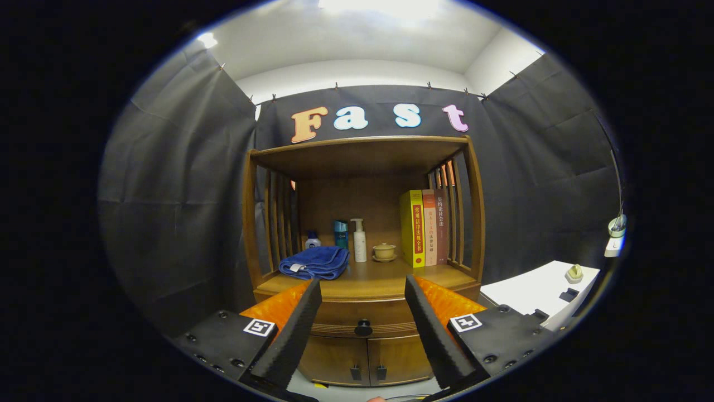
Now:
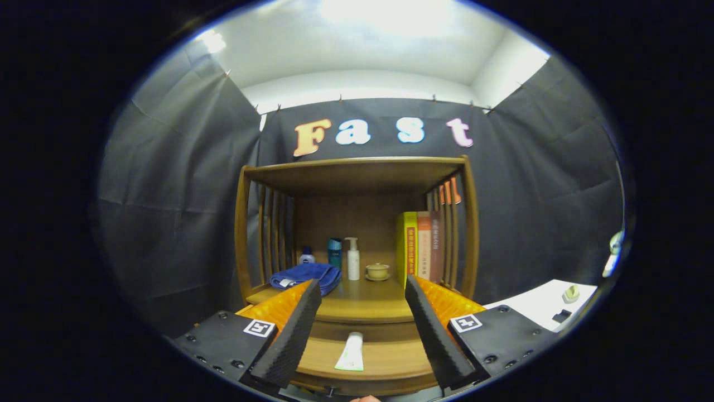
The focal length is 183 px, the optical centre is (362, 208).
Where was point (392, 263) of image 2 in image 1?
[399, 242]
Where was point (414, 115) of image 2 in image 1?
[410, 102]
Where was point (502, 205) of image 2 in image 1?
[500, 188]
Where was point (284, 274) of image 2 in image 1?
[293, 259]
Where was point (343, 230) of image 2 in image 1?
[348, 211]
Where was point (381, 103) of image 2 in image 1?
[377, 89]
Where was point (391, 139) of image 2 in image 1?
[389, 124]
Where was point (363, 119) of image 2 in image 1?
[360, 105]
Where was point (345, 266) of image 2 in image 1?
[351, 247]
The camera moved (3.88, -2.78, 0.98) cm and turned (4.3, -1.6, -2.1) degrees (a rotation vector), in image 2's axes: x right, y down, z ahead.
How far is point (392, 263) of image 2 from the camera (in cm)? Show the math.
Same point in image 1: (399, 242)
Lens distortion: too large to triangulate
Estimated depth ≈ 69.8 cm
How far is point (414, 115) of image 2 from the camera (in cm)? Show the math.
Same point in image 1: (410, 102)
Lens distortion: too large to triangulate
Estimated depth ≈ 118.2 cm
